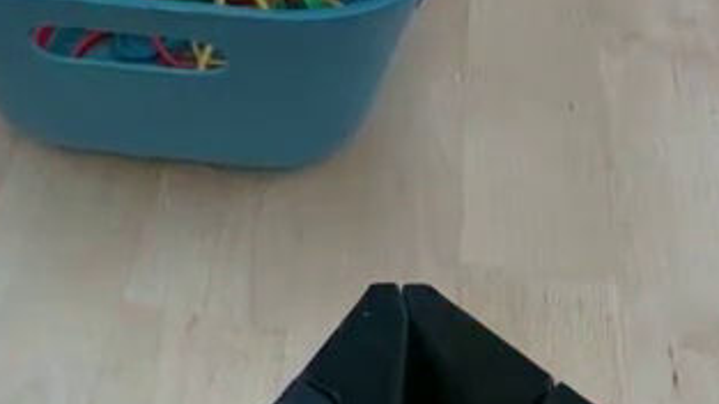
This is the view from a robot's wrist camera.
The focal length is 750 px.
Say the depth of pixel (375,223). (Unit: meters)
0.228

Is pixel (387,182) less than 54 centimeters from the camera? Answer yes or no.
Yes.

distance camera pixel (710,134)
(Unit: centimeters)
25.9

